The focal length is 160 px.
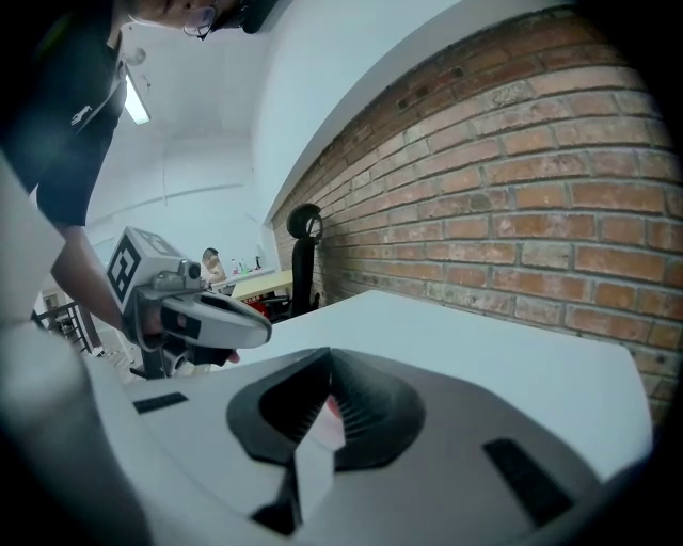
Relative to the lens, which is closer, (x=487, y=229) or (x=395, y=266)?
(x=487, y=229)

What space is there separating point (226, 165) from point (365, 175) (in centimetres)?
256.9

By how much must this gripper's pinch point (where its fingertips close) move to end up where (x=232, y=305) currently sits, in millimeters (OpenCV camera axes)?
(-111, -15, 53)

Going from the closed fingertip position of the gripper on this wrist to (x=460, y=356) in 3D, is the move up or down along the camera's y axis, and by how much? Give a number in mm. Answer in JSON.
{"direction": "down", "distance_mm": 111}

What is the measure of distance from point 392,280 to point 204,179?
111.19 inches

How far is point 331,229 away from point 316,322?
0.569 metres

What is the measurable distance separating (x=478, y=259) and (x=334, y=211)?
67.5 centimetres

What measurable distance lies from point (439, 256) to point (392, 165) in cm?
32.9

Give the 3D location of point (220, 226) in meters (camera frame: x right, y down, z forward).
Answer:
(-1.683, -0.640, 1.969)

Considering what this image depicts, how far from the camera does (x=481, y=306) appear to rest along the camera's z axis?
1.074 feet

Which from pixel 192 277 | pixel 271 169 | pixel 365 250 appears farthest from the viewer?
pixel 271 169

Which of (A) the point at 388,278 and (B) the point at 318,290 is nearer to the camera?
(A) the point at 388,278

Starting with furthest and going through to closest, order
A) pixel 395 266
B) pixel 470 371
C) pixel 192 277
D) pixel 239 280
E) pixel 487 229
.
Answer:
1. pixel 239 280
2. pixel 395 266
3. pixel 487 229
4. pixel 470 371
5. pixel 192 277

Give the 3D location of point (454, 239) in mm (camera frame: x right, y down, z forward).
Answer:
(301, -83, 365)

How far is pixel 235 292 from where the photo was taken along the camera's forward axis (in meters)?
1.129

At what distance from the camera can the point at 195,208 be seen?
1759 millimetres

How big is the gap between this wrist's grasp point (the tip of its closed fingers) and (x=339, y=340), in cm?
28.7

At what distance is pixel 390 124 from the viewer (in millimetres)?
411

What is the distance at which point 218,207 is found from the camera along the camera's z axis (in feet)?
6.329

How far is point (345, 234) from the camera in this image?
0.779 m

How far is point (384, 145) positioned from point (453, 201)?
0.309 m

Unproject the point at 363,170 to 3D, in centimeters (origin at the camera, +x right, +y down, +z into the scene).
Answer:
(9.9, -40.1, 57.5)

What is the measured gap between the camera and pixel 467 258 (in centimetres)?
34.3

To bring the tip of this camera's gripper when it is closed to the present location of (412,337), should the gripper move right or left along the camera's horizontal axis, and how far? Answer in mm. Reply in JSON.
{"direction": "right", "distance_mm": 176}

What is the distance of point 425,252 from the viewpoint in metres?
0.446

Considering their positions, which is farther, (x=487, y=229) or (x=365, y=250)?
(x=365, y=250)

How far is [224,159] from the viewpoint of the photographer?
6.185 feet
